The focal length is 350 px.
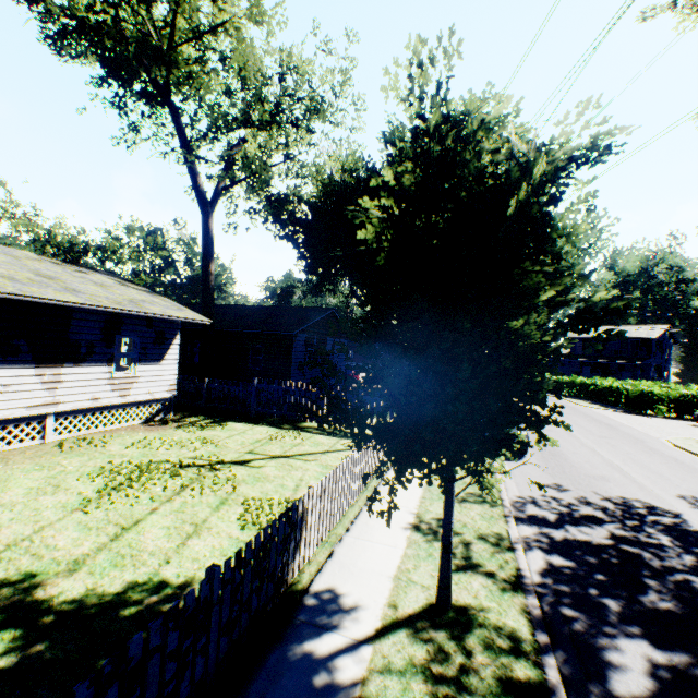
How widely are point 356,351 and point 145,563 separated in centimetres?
503

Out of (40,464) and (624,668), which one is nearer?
(624,668)

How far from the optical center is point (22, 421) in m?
10.6

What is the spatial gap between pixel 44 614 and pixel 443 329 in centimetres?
627

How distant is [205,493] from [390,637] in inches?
218

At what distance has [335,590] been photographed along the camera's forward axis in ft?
17.0

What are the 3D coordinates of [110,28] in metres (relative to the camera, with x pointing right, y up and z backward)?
(-12.54, 16.84, -18.36)

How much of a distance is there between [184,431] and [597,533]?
13.4m

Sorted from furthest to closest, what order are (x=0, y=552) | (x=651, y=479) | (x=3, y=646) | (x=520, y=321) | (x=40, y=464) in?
(x=651, y=479)
(x=40, y=464)
(x=0, y=552)
(x=3, y=646)
(x=520, y=321)

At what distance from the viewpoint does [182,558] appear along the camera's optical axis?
583 cm

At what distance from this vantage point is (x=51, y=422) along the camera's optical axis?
11.3 meters

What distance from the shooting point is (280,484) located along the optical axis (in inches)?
362

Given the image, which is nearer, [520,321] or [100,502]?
[520,321]

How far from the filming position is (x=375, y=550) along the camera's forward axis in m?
6.30

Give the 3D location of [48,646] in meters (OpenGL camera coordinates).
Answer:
(-3.49, -3.46, -4.06)

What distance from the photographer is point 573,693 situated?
3.94m

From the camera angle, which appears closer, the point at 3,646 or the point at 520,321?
the point at 520,321

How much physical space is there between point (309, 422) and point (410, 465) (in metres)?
12.8

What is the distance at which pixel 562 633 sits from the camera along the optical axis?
4.80 m

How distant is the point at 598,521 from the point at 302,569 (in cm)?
717

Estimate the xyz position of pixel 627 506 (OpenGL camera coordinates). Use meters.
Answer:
(7.42, -4.20, -9.30)

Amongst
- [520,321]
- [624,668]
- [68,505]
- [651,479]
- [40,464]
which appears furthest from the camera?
[651,479]

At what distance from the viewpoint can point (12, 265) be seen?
11633mm
